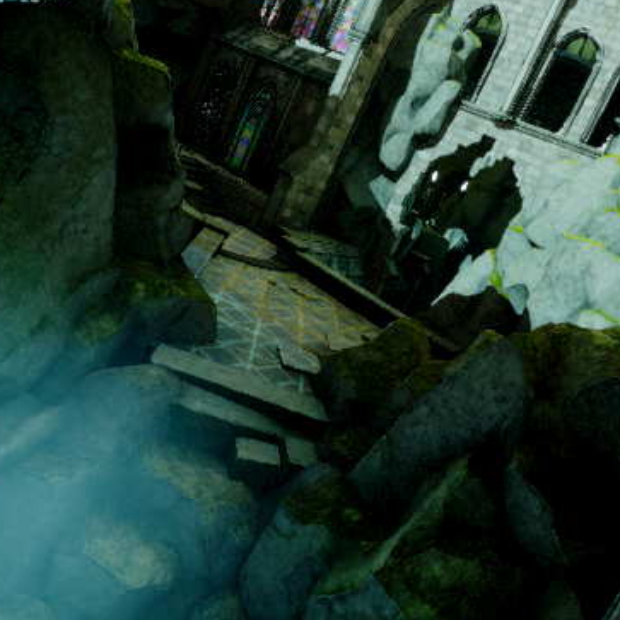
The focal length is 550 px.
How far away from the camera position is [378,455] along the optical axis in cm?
862

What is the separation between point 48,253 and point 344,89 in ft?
56.6

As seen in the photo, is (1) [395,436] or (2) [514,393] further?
(1) [395,436]

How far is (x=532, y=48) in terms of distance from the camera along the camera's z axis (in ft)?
70.7

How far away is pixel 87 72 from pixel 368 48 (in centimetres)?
1645

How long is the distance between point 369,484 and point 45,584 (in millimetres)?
5067

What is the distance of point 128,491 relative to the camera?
9.63m

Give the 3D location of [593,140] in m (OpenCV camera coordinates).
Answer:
(19.55, -11.64, 34.84)

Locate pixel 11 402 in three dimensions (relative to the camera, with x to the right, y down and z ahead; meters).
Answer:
(-4.70, 1.38, 9.44)

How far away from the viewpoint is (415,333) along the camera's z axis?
461 inches

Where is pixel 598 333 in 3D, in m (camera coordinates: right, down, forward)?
(4.15, 0.32, 7.60)

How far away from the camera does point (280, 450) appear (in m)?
10.6

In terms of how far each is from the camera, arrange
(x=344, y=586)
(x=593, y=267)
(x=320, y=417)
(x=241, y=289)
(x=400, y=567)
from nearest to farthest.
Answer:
(x=400, y=567)
(x=344, y=586)
(x=320, y=417)
(x=593, y=267)
(x=241, y=289)

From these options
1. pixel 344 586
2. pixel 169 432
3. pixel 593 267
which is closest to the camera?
pixel 344 586

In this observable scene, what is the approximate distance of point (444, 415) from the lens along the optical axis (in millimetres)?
8052

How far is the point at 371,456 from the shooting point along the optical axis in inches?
343

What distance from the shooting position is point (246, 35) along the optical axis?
27242mm

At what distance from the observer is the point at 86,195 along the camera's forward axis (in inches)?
369

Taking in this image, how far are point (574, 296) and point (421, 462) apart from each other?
9.02m

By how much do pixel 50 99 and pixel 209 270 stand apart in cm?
899

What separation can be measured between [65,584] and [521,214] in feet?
52.2

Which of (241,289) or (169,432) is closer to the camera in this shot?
(169,432)
